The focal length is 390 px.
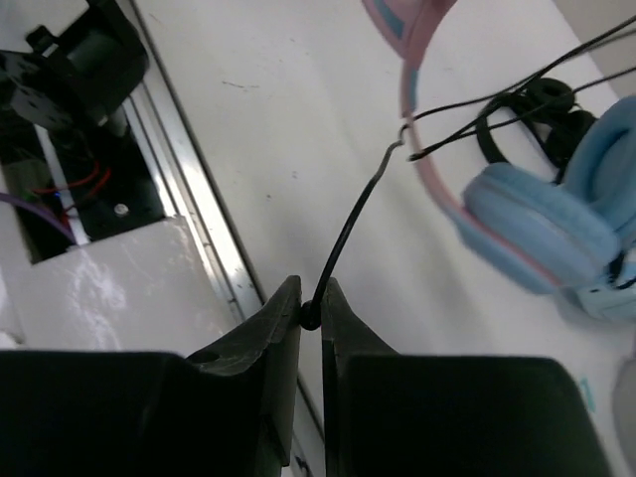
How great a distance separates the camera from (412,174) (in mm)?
475

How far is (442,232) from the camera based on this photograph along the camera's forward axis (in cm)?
46.1

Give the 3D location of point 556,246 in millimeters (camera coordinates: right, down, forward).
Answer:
(121, 6, 205)

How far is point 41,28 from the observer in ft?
0.77

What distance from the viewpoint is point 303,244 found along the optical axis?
404 mm

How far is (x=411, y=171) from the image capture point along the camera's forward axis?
18.75 inches

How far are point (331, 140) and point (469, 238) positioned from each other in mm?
264

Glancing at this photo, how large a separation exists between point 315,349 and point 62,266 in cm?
33.3

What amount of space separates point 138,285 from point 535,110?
540mm

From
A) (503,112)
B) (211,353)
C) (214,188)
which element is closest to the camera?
(211,353)

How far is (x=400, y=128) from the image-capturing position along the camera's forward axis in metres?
0.49

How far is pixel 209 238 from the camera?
382 mm

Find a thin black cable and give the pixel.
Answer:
(348, 228)

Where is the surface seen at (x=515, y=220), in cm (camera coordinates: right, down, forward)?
(10.1, -0.8, 20.9)

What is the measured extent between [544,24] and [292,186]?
1.875 feet

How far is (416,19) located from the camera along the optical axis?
211 millimetres

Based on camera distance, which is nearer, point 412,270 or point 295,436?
point 295,436

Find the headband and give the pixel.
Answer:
(408, 88)
